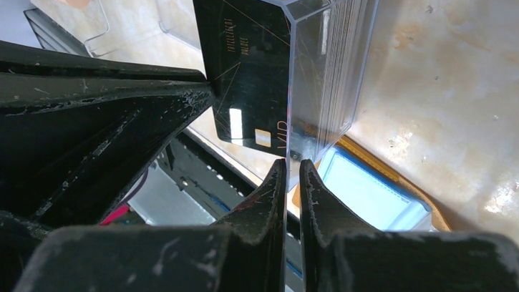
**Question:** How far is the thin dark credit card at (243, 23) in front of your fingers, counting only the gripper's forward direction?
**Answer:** 2.4 cm

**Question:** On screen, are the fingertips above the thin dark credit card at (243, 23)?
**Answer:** No

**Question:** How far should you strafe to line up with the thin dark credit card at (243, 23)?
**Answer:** Left: 1.9 cm

